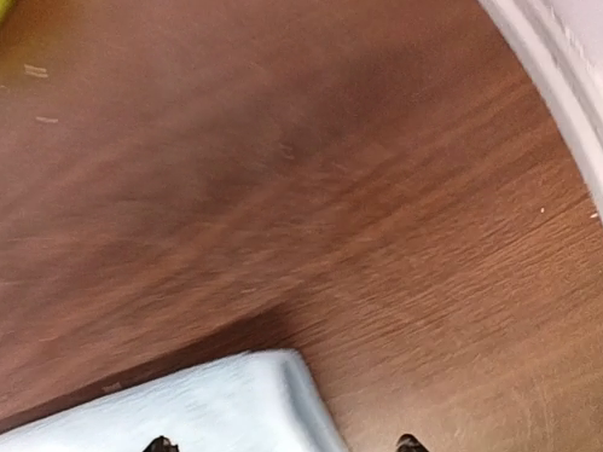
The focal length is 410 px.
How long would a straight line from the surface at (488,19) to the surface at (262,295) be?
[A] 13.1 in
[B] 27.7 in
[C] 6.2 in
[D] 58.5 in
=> C
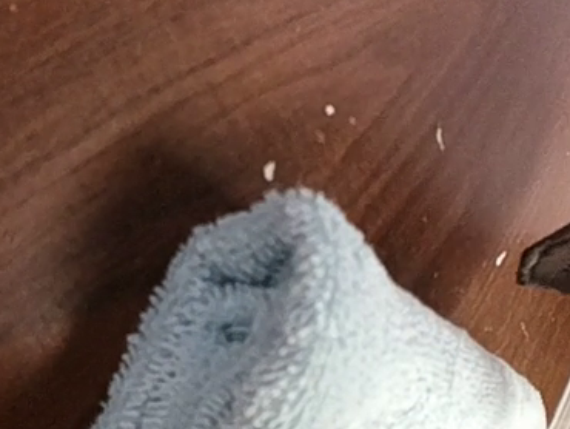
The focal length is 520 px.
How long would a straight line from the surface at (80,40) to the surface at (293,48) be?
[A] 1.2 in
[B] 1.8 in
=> B
